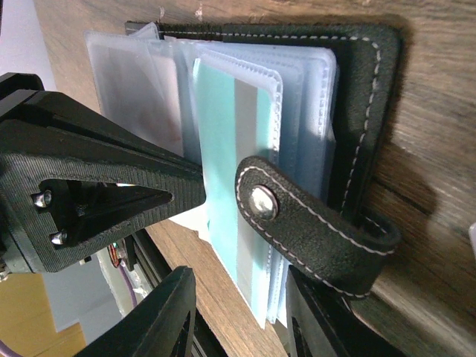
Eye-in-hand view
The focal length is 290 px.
relative position of the teal card at pixel (219, 148) wrt fingertips in gripper coords
A) 0.01 metres to the left; 0.04 metres up; 0.03 metres forward
B) 0.01 metres to the left; 0.04 metres down; 0.03 metres forward
A

